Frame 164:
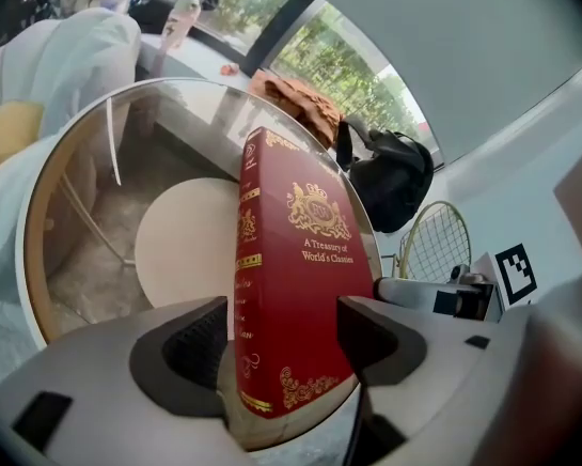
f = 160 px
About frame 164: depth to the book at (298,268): 136 mm.
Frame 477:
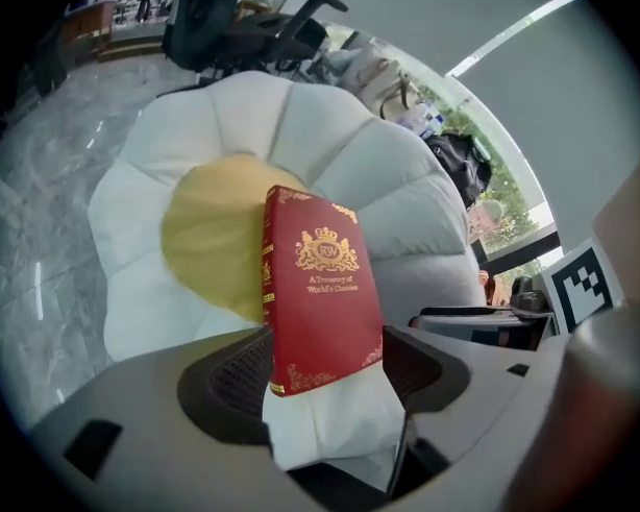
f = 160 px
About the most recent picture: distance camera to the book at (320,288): 191 mm.
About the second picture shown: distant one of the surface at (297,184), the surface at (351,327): The surface at (297,184).
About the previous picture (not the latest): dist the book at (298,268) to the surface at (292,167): 115 mm.
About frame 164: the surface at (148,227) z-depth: 281 mm.
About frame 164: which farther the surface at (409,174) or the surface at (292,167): The surface at (409,174).
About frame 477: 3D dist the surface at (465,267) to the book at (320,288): 318 mm.
